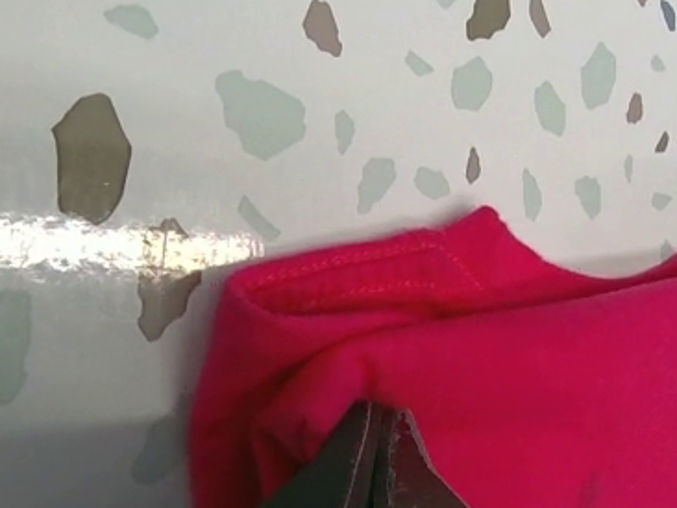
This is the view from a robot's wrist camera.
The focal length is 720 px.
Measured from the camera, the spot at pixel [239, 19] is 13.8 cm away.
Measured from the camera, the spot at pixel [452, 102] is 17.2 cm away.
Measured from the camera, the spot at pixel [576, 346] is 18.8 cm away.
